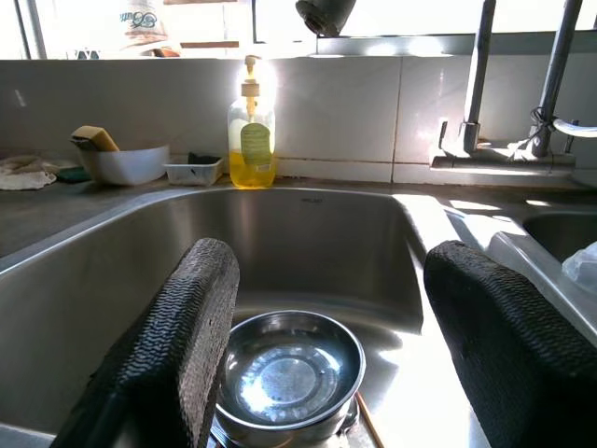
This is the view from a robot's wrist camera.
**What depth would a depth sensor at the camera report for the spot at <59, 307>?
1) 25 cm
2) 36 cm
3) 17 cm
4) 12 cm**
2)

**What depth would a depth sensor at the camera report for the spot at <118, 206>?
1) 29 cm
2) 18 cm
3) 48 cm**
3)

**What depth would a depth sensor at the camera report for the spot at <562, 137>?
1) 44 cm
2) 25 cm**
1)

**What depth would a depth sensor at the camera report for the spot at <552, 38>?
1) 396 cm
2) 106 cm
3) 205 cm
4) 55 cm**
4)

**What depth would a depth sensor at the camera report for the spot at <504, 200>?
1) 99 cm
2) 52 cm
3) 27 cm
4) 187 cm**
2)

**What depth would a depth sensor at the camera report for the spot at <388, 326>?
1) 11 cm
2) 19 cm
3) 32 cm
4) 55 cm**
4)

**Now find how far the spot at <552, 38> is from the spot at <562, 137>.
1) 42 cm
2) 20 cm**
2)

